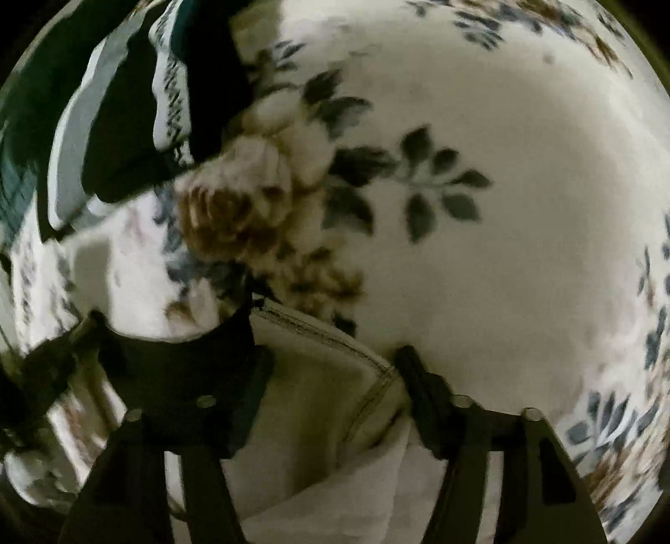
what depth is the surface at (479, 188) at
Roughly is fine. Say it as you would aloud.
seven centimetres
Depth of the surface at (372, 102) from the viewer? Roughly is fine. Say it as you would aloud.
eight centimetres
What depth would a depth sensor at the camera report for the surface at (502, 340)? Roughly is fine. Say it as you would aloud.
seven centimetres
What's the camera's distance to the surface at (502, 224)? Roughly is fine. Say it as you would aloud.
seven centimetres
